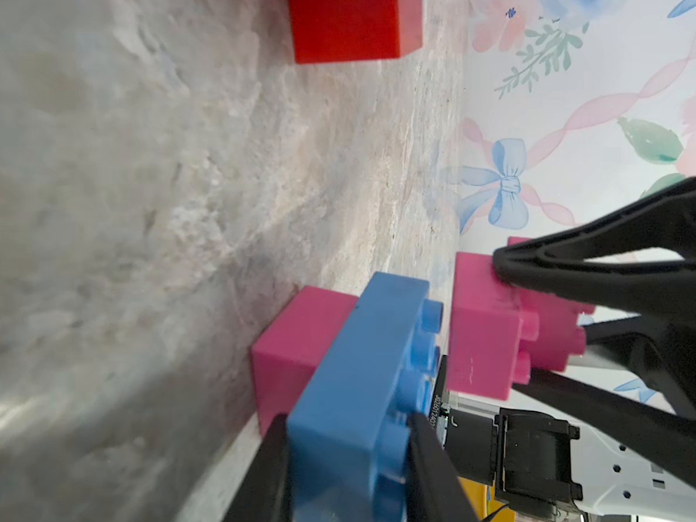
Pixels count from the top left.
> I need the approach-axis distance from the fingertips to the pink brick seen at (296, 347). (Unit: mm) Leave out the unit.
13
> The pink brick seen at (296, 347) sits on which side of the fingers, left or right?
left
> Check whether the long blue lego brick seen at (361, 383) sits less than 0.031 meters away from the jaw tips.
yes
